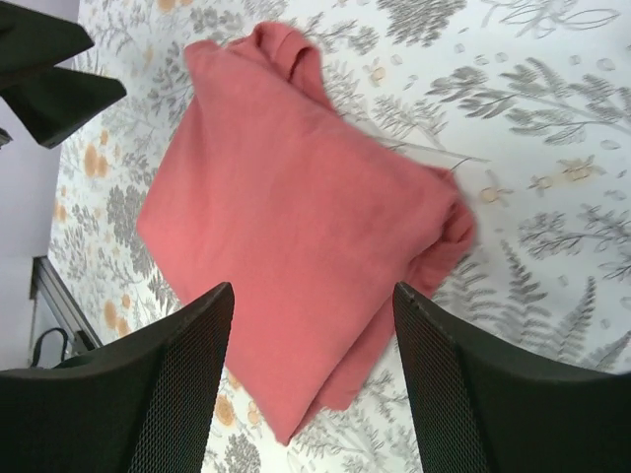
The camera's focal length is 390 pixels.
Which one is closer to the lens, the spot at (x=242, y=43) or the spot at (x=512, y=195), in this image? Answer in a sentence.
Answer:
The spot at (x=512, y=195) is the nearer one.
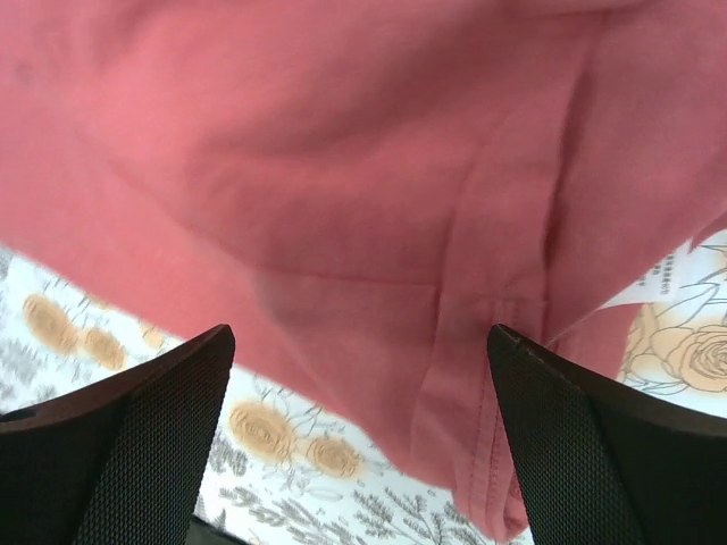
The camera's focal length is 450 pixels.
Which one is closer to the lens, the spot at (x=143, y=256) or the spot at (x=101, y=434), in this image? Answer in a sentence.
Answer:
The spot at (x=101, y=434) is the nearer one.
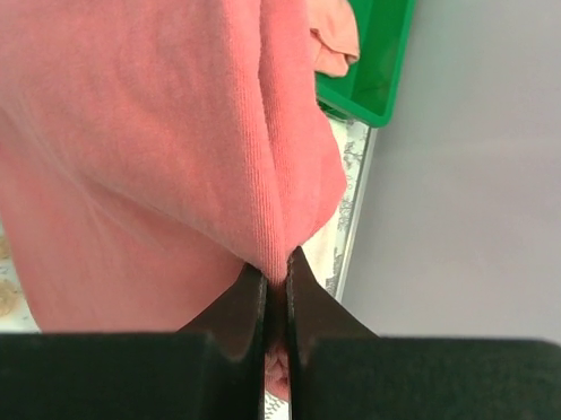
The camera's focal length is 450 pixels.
Which one is closer to the lens, the spot at (x=398, y=122) or the spot at (x=248, y=219), in this image? Answer in a sentence.
Answer:
The spot at (x=248, y=219) is the nearer one.
